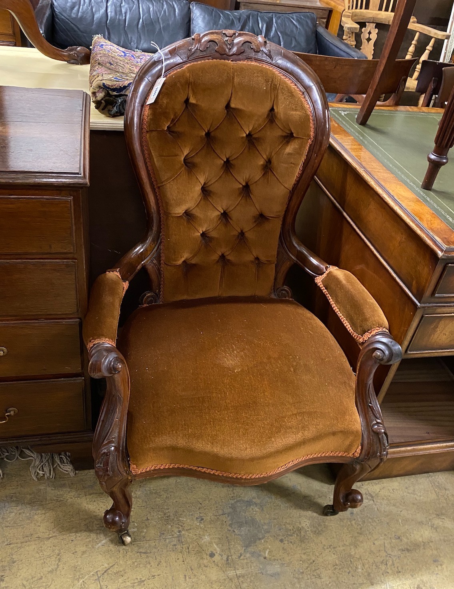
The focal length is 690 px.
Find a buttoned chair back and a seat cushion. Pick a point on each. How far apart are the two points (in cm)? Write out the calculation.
Buttoned chair back: at (225, 163), depth ≈ 163.5 cm
Seat cushion: at (235, 387), depth ≈ 149.9 cm
Offset across the image ≈ 51.1 cm
Depth offset = 163.5 - 149.9 = 13.6 cm
Distance = sqrt(offset across the image^2 + depth offset^2) = sqrt(51.1^2 + 13.6^2) = 52.9 cm
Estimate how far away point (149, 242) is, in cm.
166.6
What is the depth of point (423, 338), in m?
1.557
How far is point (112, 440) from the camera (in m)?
1.435
